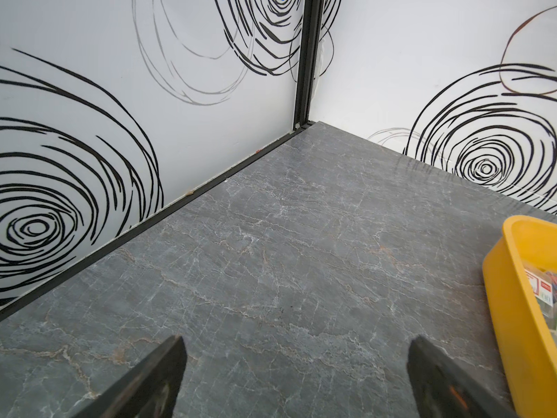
Find the distance between the yellow storage box at (541, 240) and the camera. Measure in m. No need to be exact. Return JSON.
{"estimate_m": 0.29}

Could you tell me how far to the left or right the yellow storage box at (541, 240) is from the fingers (m)? No need to be exact. Return JSON. Count right as positive.
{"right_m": 0.31}

